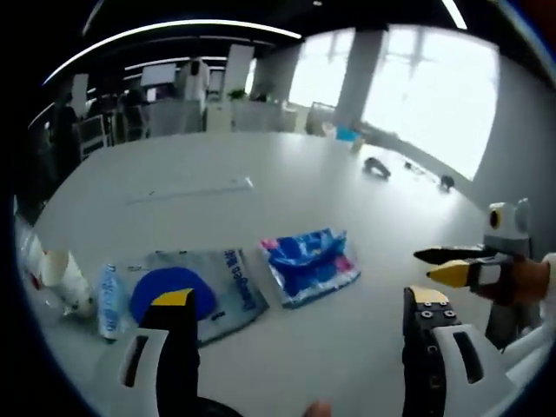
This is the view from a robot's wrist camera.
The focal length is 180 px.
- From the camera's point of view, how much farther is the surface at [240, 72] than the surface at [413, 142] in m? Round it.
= 2.09
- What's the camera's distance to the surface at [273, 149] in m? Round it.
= 0.68
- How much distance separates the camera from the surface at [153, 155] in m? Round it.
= 0.48
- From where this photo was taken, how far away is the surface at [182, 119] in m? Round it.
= 1.11
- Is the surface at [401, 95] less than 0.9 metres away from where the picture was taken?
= no
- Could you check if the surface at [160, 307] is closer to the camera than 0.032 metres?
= no
